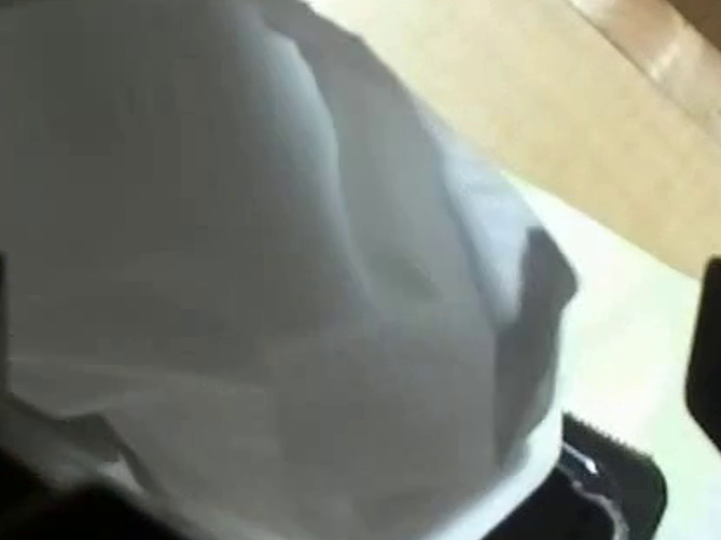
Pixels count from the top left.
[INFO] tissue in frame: yes
